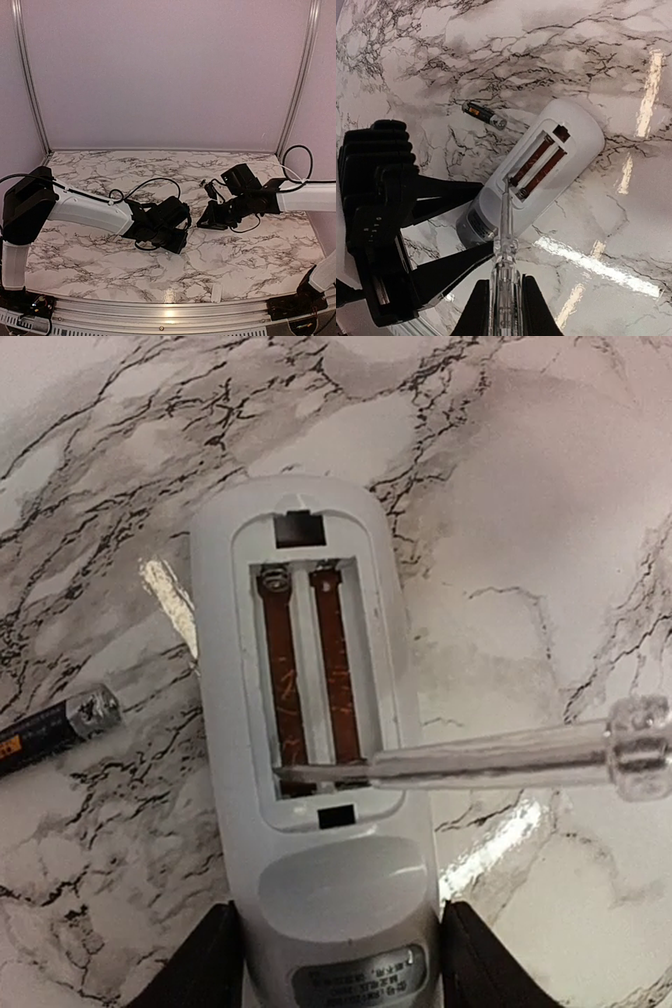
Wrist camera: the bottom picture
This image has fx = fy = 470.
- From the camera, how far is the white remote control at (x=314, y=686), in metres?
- 0.092 m
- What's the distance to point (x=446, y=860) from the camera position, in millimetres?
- 107 mm
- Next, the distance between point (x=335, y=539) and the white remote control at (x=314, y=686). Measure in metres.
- 0.030 m
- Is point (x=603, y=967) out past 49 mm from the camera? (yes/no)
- Yes
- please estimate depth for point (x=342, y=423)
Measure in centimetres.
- 12.2 cm
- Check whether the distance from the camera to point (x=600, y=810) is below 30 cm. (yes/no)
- Yes
